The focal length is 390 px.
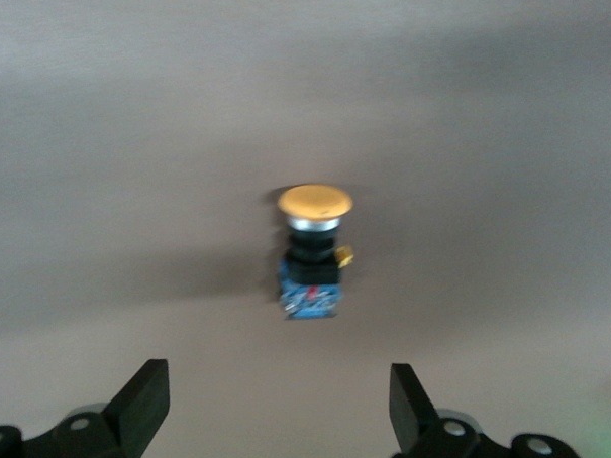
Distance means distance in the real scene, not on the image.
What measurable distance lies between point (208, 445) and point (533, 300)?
0.942 ft

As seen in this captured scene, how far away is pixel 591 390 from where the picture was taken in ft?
1.202

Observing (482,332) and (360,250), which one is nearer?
(360,250)

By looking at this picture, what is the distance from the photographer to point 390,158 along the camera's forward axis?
23.9 centimetres

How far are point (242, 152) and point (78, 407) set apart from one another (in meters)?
0.223

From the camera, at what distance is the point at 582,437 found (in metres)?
0.397

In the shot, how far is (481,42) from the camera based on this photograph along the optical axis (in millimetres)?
218

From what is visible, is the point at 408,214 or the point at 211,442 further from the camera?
the point at 211,442

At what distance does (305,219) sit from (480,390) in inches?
9.76

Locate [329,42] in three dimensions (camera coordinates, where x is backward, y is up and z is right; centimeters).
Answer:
(-20.6, 9.7, 1.3)

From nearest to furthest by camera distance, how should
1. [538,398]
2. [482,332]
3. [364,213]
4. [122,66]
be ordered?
[122,66] → [364,213] → [482,332] → [538,398]

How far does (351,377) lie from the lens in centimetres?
30.9

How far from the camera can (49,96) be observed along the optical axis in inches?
7.71

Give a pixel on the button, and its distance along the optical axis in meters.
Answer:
(309,256), 0.228 meters

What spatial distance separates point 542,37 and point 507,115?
0.044m

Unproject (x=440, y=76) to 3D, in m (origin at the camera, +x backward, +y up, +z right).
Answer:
(-0.222, 0.086, 0.076)

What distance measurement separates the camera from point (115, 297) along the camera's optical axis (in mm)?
247

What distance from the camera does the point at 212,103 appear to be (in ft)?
0.687
